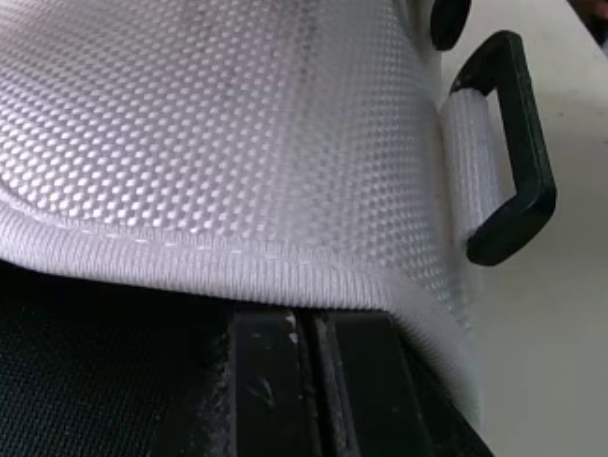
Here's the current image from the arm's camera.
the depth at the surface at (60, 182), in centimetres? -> 8.8 cm
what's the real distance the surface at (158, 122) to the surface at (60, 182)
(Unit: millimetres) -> 14 mm
